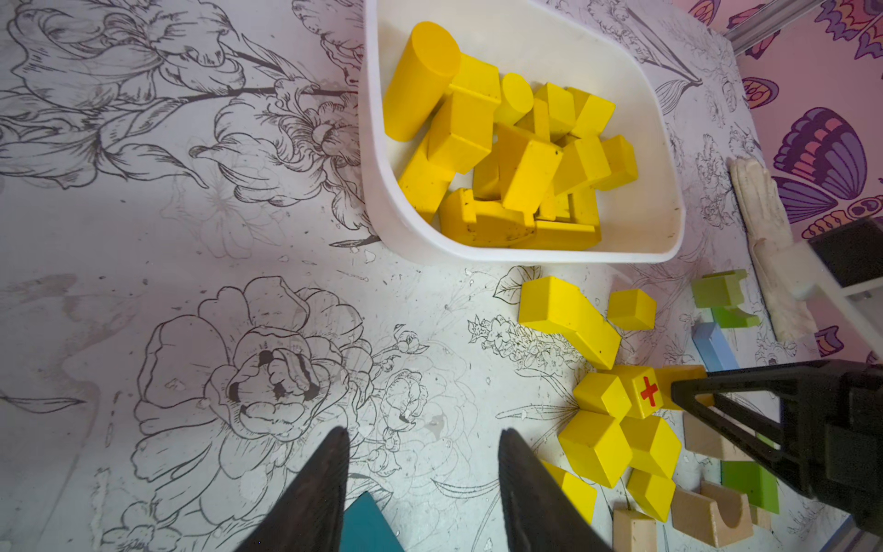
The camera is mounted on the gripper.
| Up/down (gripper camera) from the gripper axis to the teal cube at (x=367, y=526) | down |
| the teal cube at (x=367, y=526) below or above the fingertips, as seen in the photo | below |
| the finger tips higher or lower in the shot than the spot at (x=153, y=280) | lower |
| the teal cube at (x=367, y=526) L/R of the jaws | left |
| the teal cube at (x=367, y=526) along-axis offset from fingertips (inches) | 0.9 |
